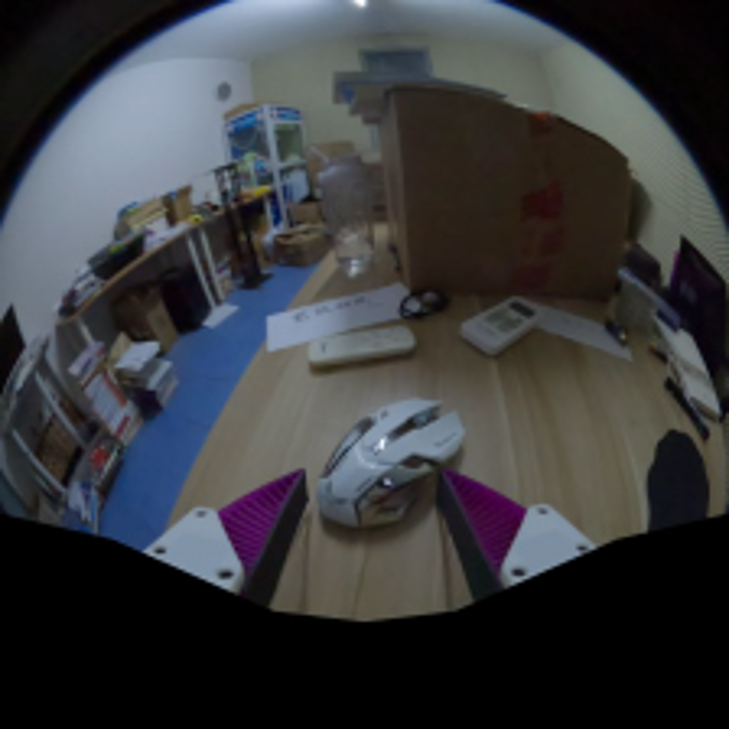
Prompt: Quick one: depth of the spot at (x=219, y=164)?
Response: approx. 230.2 cm

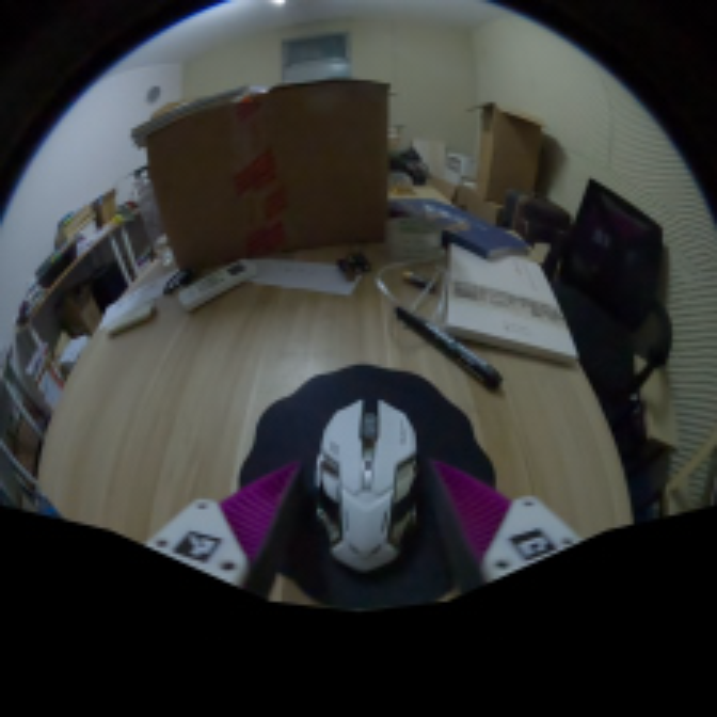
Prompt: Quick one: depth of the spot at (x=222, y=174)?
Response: approx. 33.6 cm

